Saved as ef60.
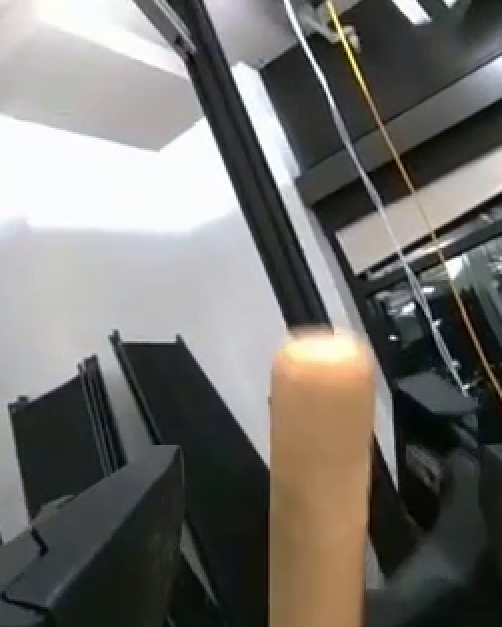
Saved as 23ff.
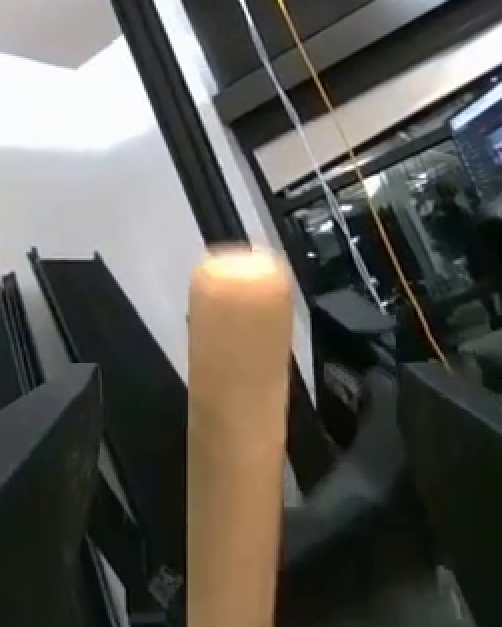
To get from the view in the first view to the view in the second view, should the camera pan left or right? Right.
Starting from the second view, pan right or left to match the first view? Left.
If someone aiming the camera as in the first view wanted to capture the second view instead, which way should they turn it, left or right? Right.
